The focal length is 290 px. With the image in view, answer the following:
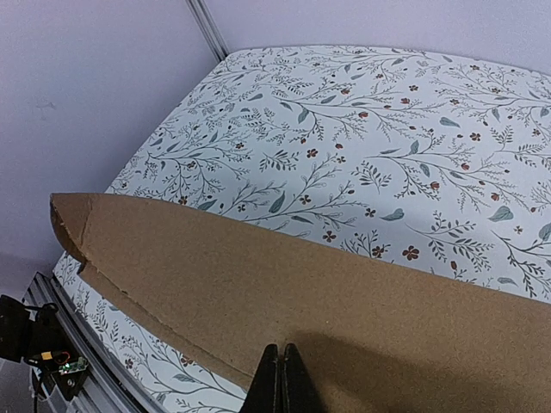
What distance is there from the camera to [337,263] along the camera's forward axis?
0.11m

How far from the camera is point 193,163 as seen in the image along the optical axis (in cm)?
48.6

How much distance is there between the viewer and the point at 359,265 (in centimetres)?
11.0

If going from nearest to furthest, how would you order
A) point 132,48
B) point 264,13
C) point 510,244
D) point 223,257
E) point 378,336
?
point 378,336
point 223,257
point 510,244
point 132,48
point 264,13

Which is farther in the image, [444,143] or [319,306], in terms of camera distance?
[444,143]

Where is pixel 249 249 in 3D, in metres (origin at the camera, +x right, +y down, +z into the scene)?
(-0.012, 0.020, 0.128)

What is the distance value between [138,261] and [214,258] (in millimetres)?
43

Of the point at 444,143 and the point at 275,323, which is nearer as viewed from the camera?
the point at 275,323

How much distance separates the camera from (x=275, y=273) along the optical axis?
0.12 metres

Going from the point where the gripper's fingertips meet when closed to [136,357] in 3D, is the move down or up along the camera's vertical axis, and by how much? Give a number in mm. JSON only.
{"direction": "down", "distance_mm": 141}

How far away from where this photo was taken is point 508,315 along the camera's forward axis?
7.7 centimetres

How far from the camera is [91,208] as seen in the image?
155 mm

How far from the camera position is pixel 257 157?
0.44 metres

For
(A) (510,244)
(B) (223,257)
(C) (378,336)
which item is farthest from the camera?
(A) (510,244)

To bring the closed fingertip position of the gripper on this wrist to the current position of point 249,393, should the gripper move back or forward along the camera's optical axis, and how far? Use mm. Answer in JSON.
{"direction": "back", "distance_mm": 29}

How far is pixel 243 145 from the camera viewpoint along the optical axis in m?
0.47

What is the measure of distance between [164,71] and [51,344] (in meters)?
0.63

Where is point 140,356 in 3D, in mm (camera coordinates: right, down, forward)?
(-170, 191, 307)

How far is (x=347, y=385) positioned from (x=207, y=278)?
0.07m

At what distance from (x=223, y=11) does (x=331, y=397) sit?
79.9cm

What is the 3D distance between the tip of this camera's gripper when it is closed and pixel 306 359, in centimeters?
0.9

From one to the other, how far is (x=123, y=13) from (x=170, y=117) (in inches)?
10.89

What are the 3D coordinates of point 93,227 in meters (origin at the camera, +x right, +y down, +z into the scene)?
(-0.107, 0.014, 0.149)

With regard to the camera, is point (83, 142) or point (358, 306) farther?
point (83, 142)

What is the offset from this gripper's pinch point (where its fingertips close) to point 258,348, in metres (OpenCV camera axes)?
(-0.008, 0.000, 0.005)

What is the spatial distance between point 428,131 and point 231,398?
410 millimetres

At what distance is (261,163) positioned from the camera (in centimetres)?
42.8
